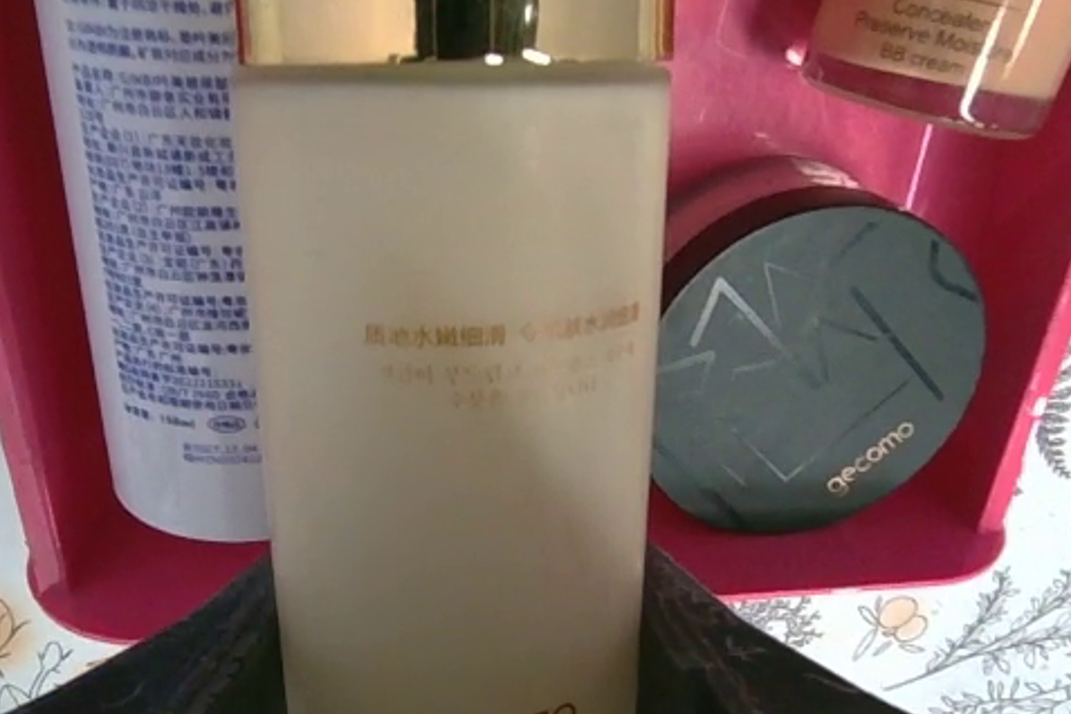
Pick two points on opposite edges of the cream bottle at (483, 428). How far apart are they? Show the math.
True size ≈ 3.9 cm
Edge pixels: (263, 428), (650, 428)
Size in the image = 650 - 263 = 387 px
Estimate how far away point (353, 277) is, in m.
0.084
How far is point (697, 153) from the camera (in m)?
0.171
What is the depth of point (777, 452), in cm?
16.7
